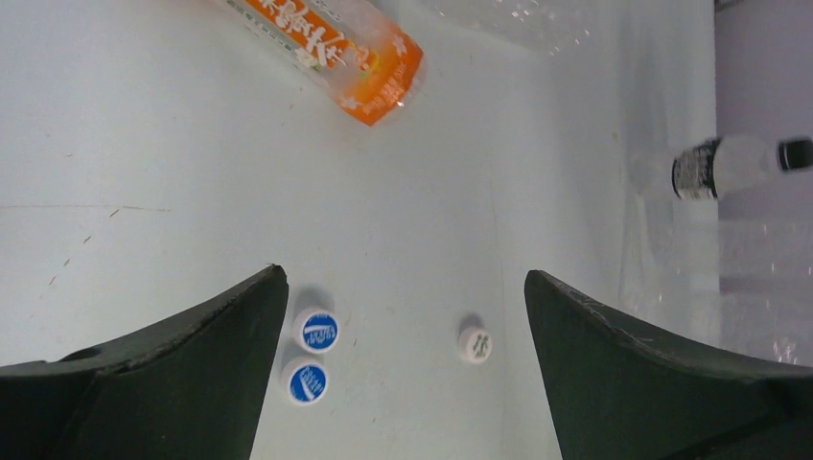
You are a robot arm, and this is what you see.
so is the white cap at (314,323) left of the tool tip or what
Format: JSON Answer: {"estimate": true}
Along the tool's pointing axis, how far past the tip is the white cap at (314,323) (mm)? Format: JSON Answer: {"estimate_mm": 47}
